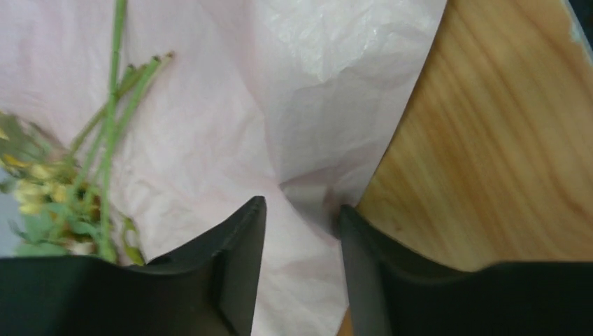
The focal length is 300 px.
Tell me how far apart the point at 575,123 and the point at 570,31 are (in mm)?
25

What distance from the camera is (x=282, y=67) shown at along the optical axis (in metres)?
0.122

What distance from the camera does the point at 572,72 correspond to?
0.081 meters

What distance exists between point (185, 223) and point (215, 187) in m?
0.072

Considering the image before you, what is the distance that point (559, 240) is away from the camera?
0.329ft

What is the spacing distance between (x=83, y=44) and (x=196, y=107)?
0.135 meters

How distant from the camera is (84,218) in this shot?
15.04 inches

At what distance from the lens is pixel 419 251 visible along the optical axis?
136 millimetres

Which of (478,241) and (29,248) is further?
(29,248)

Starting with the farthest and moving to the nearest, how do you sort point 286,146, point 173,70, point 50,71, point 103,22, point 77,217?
point 77,217, point 50,71, point 103,22, point 173,70, point 286,146

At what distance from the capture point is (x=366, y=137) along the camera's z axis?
12.0cm

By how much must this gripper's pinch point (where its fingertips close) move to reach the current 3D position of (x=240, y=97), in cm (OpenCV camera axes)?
(-3.0, -5.6, 0.4)

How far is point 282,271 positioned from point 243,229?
0.094m

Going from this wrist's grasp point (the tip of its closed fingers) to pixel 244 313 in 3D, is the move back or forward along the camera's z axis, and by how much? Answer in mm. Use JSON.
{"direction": "back", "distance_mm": 38}

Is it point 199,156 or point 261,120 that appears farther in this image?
point 199,156

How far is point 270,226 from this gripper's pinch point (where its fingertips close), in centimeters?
3.9

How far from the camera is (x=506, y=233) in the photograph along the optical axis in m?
0.109

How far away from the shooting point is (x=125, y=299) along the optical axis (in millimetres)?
43

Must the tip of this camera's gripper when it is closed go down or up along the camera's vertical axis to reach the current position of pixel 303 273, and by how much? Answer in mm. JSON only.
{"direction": "down", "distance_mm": 43}

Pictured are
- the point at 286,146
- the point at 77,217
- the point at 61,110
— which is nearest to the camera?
the point at 286,146

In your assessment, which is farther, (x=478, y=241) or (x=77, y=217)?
(x=77, y=217)

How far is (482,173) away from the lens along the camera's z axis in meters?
0.106

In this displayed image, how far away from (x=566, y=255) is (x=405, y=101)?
0.246 ft

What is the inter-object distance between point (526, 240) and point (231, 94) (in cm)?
14.3

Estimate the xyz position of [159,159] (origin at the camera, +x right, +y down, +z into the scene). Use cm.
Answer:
(-11.4, -0.9, 23.9)

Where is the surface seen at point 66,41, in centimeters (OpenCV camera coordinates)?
(-19.7, -10.8, 24.8)

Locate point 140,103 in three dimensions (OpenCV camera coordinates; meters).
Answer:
(-0.119, -0.049, 0.220)
